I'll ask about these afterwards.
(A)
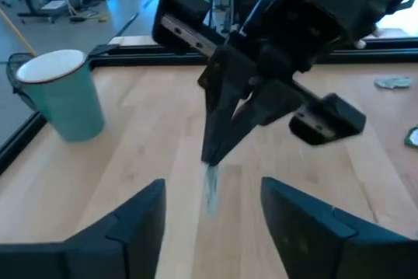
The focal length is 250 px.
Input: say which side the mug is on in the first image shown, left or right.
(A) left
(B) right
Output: (A)
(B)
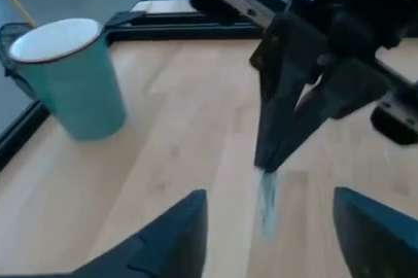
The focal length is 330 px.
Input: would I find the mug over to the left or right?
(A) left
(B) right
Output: (A)
